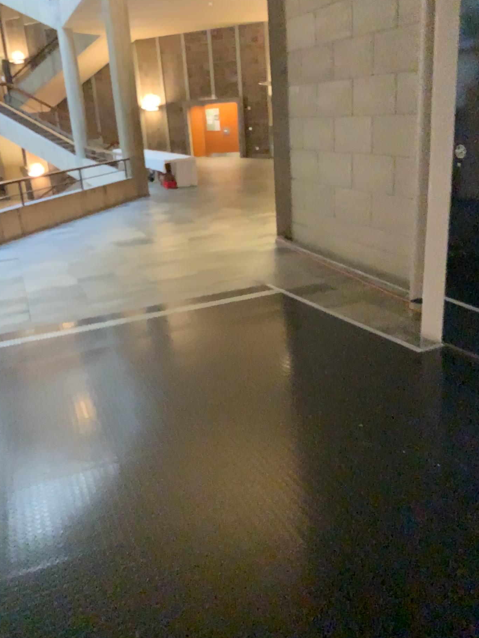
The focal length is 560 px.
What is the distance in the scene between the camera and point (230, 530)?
2249 millimetres

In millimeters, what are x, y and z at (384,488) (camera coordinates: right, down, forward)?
(620, 723, 2412)

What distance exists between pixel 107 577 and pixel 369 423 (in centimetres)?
152

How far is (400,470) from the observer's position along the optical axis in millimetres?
2528

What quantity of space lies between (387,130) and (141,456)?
3293mm

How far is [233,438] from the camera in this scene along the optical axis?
2.94 meters

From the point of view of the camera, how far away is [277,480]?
8.37 feet

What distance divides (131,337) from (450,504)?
9.85ft

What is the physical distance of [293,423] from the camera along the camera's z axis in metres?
3.05

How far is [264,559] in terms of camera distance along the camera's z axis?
2078 mm

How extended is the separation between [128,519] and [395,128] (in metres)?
3.61

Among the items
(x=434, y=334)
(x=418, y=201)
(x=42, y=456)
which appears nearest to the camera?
(x=42, y=456)

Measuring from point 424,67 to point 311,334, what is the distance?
206 centimetres

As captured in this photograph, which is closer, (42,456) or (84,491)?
(84,491)

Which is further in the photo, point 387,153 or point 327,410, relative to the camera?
point 387,153

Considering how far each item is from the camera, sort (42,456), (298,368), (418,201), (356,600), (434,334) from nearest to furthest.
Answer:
1. (356,600)
2. (42,456)
3. (298,368)
4. (434,334)
5. (418,201)

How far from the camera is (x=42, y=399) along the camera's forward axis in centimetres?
366

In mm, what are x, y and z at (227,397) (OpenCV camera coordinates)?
(-69, 471, 3403)

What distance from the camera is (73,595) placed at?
1989 mm

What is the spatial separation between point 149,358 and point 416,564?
2577 mm

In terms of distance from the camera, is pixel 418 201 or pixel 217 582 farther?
pixel 418 201

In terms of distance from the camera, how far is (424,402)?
10.3 feet

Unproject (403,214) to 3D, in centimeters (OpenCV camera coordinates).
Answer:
(136, -87, 464)
